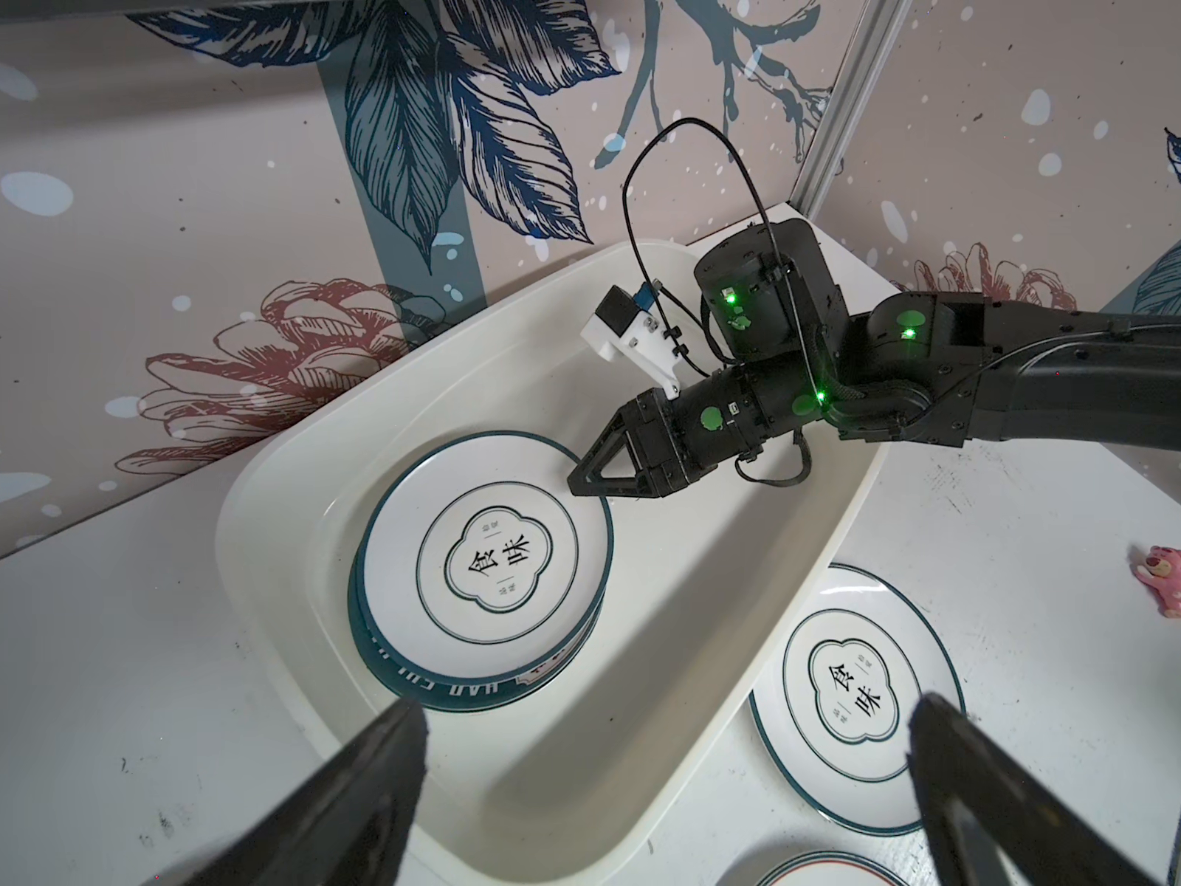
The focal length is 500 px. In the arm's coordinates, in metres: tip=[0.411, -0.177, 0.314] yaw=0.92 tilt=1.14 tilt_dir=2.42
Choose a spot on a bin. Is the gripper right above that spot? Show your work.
Bin: pixel (268, 499)
Going straight down, the gripper lands at: (585, 812)
Error right in the picture ~ -0.221 m
Error up in the picture ~ 0.150 m
Picture right, in the arm's axes = (cos(yaw), sin(yaw)) = (cos(0.92), sin(0.92)) = (0.606, 0.796)
Picture up, in the arm's axes = (-sin(yaw), cos(yaw)) = (-0.796, 0.606)
Move = error right * picture right + error up * picture up = -0.221 * (0.606, 0.796) + 0.150 * (-0.796, 0.606) = (-0.253, -0.085) m
New position = tip + move = (0.411, -0.177) + (-0.253, -0.085) = (0.158, -0.262) m
Distance to move = sqrt((-0.253)**2 + (-0.085)**2) = 0.267 m
Lined up (within 0.02 m)? 0.267 >= 0.02, so no
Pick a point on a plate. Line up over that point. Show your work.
Plate: pixel (498, 552)
Going straight down, the gripper lands at: (585, 812)
Error right in the picture ~ -0.082 m
Error up in the picture ~ 0.154 m
Picture right, in the arm's axes = (cos(yaw), sin(yaw)) = (cos(0.92), sin(0.92)) = (0.606, 0.796)
Picture up, in the arm's axes = (-sin(yaw), cos(yaw)) = (-0.796, 0.606)
Move = error right * picture right + error up * picture up = -0.082 * (0.606, 0.796) + 0.154 * (-0.796, 0.606) = (-0.172, 0.028) m
New position = tip + move = (0.411, -0.177) + (-0.172, 0.028) = (0.239, -0.149) m
Distance to move = sqrt((-0.172)**2 + 0.028**2) = 0.174 m
Lined up before moving (within 0.02 m)? 0.174 >= 0.02, so no
